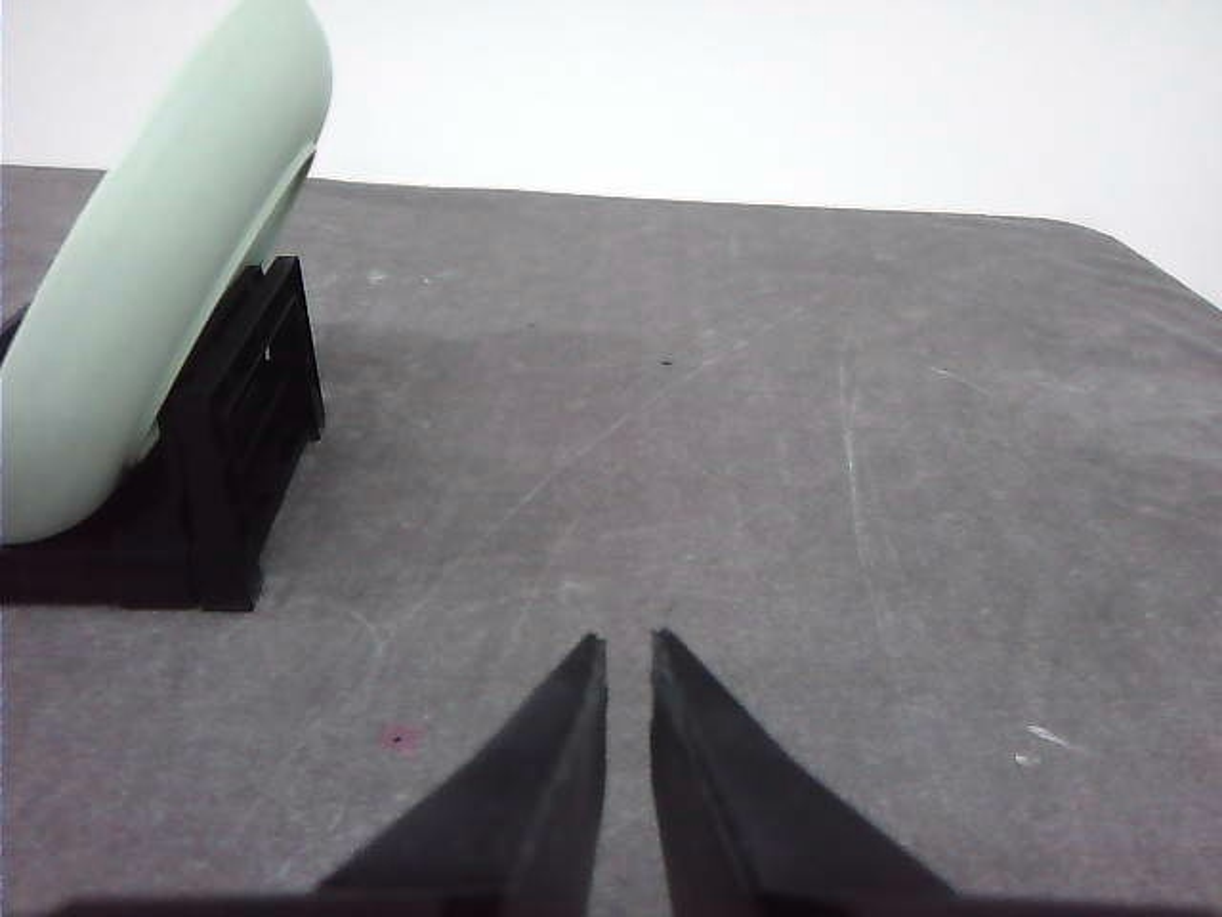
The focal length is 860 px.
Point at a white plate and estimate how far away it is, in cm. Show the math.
Position in the image: (193, 209)
Edge pixels: (77, 224), (213, 309)
Size in pixels = √((213 - 77)² + (309 - 224)²) = 160 px
Actual size ≈ 4.1 cm
Depth = focal length · actual size / size in pixels = 860 · 4.1 / 160 = 22.0 cm
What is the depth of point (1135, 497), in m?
0.372
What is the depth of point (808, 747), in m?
0.253
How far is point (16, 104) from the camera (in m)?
0.638
